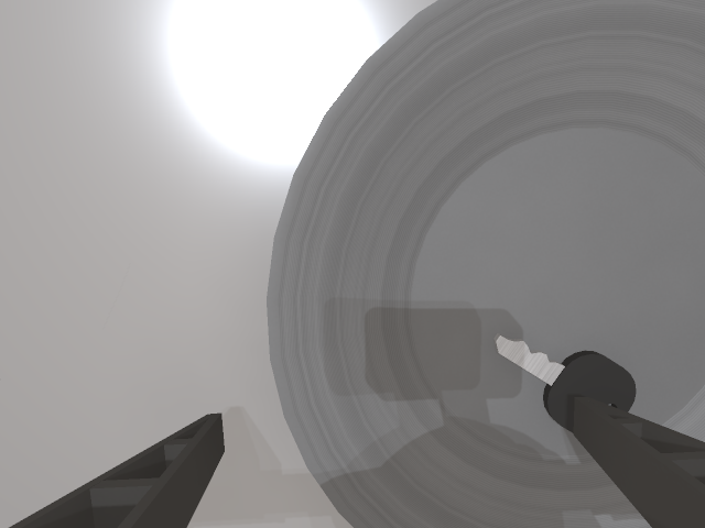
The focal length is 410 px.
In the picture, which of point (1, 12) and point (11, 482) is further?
point (11, 482)

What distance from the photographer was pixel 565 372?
0.129 m

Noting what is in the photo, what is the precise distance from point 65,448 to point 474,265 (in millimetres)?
148

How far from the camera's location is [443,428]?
0.133 m

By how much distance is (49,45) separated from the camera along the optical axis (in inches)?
4.90

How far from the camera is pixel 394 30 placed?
0.122 meters

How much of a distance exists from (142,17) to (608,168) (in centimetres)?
14.6

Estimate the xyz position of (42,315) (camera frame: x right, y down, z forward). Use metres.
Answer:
(-0.098, 0.016, 0.136)

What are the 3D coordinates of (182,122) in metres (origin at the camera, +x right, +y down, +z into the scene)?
(-0.051, -0.043, 0.127)

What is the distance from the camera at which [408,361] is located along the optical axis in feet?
0.429

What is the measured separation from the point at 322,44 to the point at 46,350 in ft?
0.426

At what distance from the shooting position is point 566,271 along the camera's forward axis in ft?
0.418

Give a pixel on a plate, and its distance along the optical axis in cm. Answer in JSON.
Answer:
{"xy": [564, 244], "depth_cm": 12.6}

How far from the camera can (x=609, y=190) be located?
0.124 metres

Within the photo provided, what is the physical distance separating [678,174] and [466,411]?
100 millimetres

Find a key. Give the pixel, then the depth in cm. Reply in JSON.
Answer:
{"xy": [572, 378], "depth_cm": 12.9}

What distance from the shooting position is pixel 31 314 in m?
0.136
